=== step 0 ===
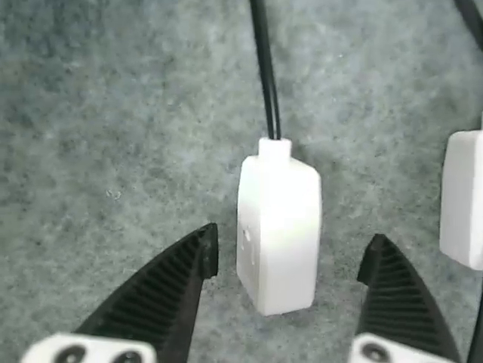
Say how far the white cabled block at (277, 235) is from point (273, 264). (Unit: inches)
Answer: 0.4in.
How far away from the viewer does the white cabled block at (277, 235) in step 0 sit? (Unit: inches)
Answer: 4.2in.
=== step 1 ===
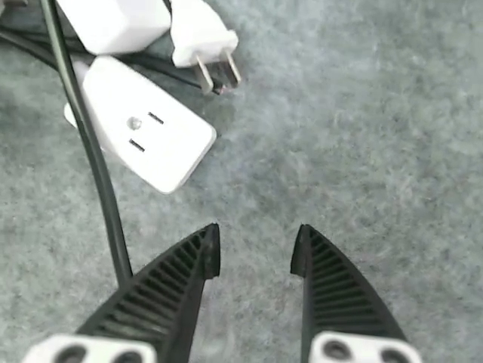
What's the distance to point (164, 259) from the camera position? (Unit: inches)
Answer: 4.1in.
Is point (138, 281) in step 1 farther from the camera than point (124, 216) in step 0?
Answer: No.
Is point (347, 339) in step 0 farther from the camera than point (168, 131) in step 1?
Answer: Yes.
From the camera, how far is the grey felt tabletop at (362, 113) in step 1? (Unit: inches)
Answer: 5.9in.
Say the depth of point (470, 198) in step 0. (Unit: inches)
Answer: 4.8in.
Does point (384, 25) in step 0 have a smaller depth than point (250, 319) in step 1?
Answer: Yes.
